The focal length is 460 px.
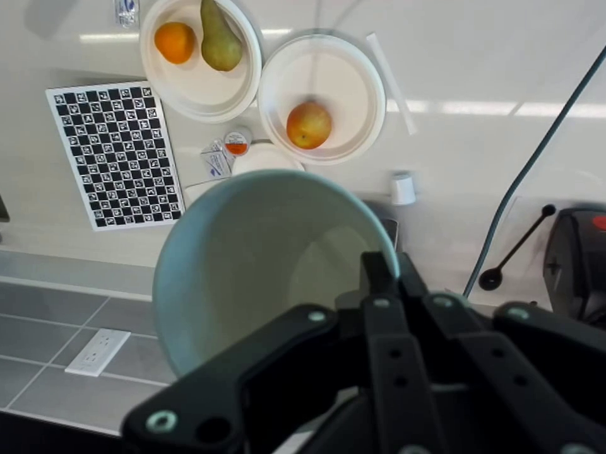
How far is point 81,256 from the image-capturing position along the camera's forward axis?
1135 millimetres

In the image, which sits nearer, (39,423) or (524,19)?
(39,423)

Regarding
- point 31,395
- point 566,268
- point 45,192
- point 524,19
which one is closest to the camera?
point 524,19

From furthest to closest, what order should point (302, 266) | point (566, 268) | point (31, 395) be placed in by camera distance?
point (31, 395), point (566, 268), point (302, 266)

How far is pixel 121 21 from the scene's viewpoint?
0.803 meters

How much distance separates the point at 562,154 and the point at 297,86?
1.492 feet

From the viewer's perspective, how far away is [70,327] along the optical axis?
941mm

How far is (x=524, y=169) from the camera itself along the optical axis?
78.0 cm

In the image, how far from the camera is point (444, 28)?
2.311 ft

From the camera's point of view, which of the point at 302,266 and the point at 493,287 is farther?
the point at 493,287

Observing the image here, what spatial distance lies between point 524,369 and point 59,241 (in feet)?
3.985

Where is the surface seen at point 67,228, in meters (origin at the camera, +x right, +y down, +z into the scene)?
(-0.555, 0.004, 1.096)

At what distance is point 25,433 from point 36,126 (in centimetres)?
80.3

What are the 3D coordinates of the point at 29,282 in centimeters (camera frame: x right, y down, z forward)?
(-63.0, 12.7, 107.0)

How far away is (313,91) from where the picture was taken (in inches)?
31.43

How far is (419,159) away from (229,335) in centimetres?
68.5

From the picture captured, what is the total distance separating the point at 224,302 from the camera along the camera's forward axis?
0.658 feet

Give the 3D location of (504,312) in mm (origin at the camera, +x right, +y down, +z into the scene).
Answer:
(53, 22, 121)

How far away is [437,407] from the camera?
88 mm

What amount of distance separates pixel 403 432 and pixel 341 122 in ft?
2.539

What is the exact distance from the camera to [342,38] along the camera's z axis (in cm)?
74.8

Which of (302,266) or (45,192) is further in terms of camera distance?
(45,192)

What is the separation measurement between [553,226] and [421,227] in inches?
8.94
